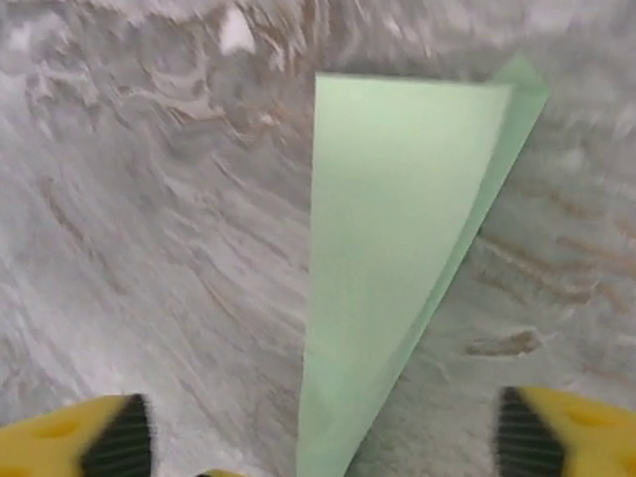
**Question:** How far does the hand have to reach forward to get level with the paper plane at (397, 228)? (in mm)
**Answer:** Around 104mm.

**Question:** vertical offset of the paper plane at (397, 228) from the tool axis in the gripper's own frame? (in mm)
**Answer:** Down by 27mm.

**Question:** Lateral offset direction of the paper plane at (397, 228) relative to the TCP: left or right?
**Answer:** Right.

